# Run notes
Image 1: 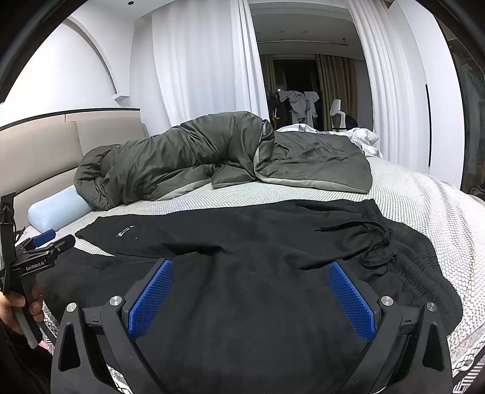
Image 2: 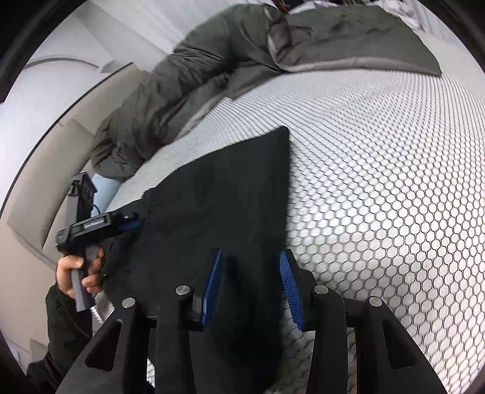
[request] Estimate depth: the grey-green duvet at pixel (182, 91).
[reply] About 60.6 cm from the camera.
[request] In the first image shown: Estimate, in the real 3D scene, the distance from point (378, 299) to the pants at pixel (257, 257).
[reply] Around 19.8 cm.
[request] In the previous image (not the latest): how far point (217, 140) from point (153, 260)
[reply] They're about 74.0 cm apart.
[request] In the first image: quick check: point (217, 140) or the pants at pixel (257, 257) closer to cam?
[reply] I'd say the pants at pixel (257, 257).
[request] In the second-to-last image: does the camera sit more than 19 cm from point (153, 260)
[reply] yep
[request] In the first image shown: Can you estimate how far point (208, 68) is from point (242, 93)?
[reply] 63.0 cm
